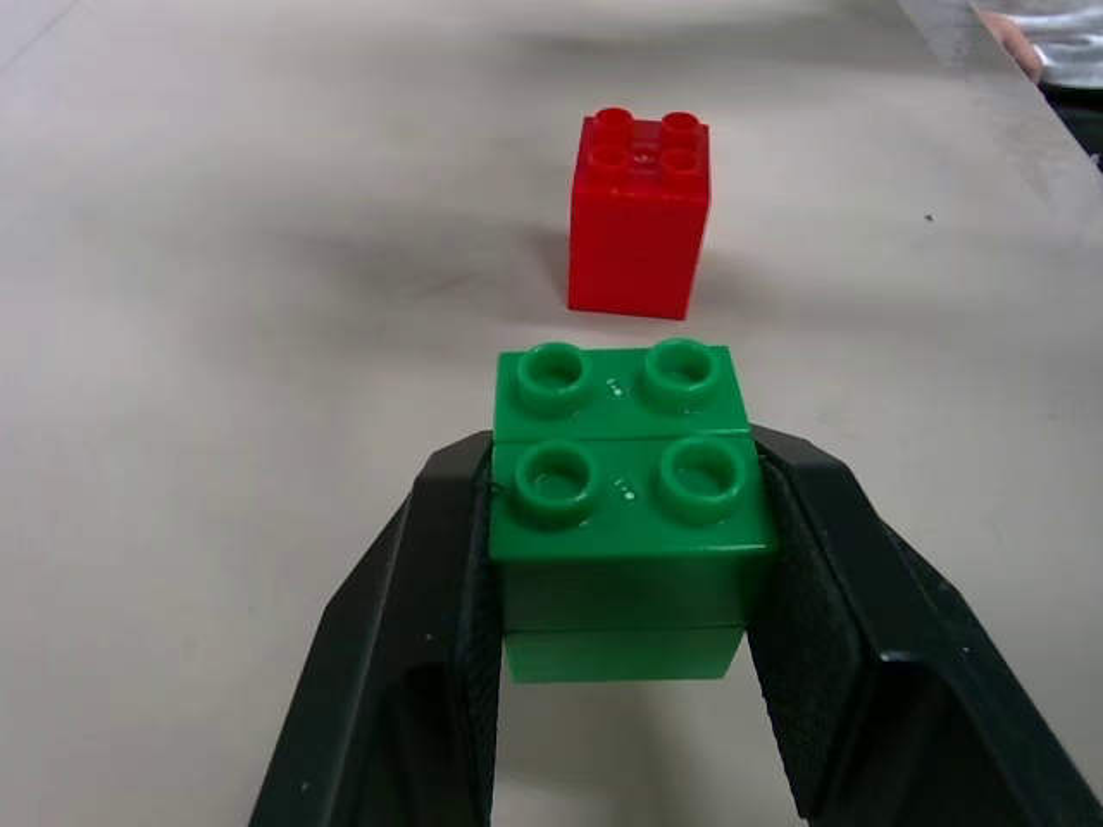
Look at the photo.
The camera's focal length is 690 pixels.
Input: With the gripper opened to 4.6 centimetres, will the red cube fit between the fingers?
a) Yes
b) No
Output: a) Yes
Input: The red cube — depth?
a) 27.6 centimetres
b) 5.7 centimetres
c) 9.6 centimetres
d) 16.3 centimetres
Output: d) 16.3 centimetres
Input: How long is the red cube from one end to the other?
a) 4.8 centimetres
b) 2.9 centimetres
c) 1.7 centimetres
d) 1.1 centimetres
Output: a) 4.8 centimetres
